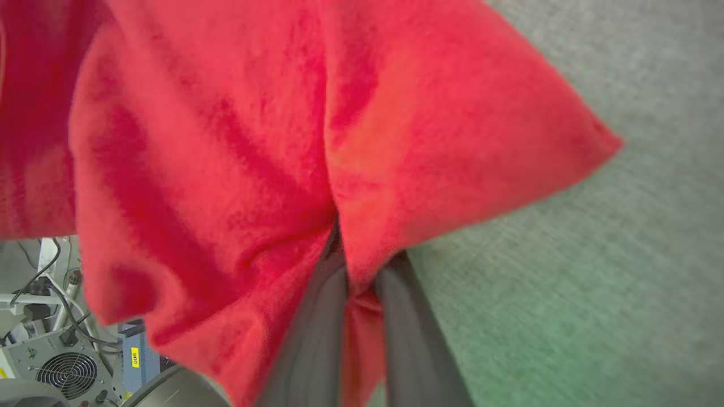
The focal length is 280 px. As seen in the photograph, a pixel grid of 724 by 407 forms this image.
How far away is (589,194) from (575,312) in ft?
0.097

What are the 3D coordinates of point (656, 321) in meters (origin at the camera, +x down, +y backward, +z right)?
(0.029, -0.061, 0.070)

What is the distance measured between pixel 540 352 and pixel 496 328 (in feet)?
0.038

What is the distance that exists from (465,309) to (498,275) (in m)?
0.015

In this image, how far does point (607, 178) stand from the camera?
0.062 metres

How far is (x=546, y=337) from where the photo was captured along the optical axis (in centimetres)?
6.9

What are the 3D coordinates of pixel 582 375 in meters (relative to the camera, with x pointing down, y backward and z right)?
(0.045, -0.067, 0.057)

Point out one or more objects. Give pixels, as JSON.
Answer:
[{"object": "garment", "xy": [227, 142]}, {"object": "red jersey", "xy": [227, 113]}]

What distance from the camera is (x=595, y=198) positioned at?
0.206 ft

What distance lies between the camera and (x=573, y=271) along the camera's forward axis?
66mm

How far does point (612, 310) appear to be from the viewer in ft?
0.209

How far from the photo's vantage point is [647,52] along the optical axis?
0.186ft

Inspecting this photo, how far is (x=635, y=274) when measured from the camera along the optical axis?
2.42 inches

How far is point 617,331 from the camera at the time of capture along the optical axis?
6.4 centimetres
